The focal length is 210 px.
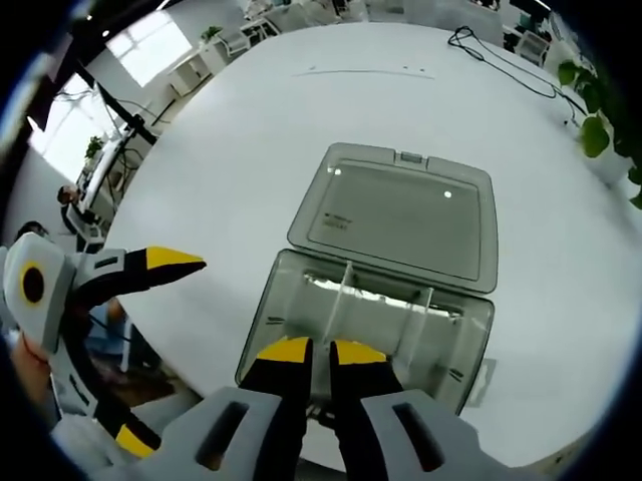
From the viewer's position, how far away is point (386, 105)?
9.72 inches

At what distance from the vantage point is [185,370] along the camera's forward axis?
0.19 metres

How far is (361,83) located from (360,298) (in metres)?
0.34

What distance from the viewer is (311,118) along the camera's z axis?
0.27 m

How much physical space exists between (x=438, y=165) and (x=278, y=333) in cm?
21.1

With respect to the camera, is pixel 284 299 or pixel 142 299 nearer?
pixel 284 299

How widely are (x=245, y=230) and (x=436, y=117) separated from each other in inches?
11.40

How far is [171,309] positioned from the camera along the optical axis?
0.734 feet

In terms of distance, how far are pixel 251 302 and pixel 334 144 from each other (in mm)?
178

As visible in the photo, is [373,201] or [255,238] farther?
[255,238]

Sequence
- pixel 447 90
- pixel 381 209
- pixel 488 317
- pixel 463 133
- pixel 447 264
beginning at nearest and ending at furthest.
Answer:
1. pixel 488 317
2. pixel 447 264
3. pixel 381 209
4. pixel 463 133
5. pixel 447 90

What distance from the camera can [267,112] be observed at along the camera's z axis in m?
0.31

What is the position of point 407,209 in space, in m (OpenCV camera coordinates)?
(0.071, -0.029, 0.165)

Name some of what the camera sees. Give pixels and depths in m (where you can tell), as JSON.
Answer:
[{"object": "thin clear plastic divider", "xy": [339, 297]}, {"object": "long clear divider", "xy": [387, 293]}, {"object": "smoky grey translucent plastic box", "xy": [264, 322], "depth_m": 0.149}, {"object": "flat hinged lid", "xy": [401, 216], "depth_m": 0.164}]

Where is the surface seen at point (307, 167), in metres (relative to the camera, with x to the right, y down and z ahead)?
(-0.017, -0.091, 0.237)

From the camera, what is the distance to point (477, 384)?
116 millimetres

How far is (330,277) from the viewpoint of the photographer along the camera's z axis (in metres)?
0.18

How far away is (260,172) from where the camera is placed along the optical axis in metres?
0.26
